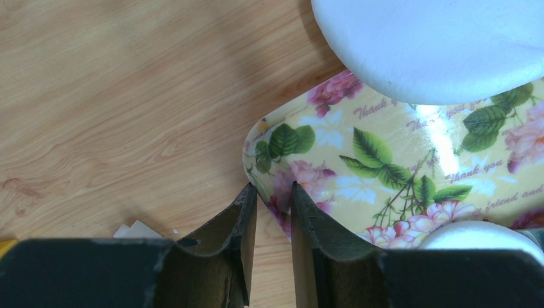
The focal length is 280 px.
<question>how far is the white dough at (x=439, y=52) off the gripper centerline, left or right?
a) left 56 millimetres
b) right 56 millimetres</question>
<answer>b</answer>
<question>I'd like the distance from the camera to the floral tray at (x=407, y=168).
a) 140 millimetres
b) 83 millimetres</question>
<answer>a</answer>
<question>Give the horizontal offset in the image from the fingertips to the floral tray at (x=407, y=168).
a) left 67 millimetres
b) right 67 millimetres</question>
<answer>b</answer>
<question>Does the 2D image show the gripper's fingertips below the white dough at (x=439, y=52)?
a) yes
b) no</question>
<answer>a</answer>
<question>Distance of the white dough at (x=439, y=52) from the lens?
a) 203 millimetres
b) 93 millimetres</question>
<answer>b</answer>
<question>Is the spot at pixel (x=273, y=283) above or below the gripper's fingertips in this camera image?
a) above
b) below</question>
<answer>b</answer>
